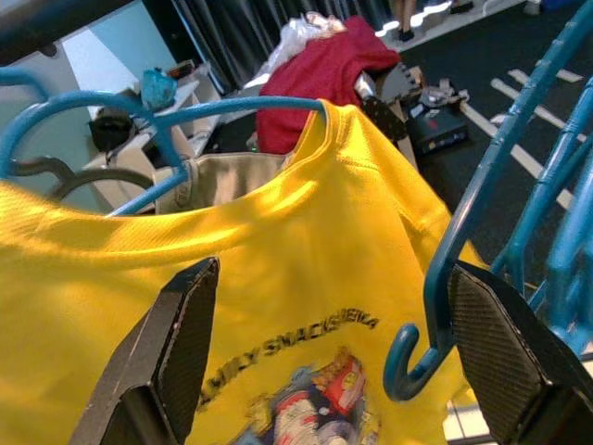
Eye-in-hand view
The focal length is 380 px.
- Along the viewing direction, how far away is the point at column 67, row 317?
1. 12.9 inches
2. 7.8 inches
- 2
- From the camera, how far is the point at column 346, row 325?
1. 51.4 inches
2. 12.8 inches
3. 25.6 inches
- 2
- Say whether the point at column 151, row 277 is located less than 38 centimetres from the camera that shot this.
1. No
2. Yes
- 2
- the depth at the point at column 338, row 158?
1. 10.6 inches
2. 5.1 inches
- 1
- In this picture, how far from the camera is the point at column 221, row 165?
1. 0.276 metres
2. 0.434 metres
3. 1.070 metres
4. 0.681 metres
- 1
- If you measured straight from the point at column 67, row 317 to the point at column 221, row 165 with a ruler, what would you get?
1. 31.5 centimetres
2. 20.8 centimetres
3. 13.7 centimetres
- 3
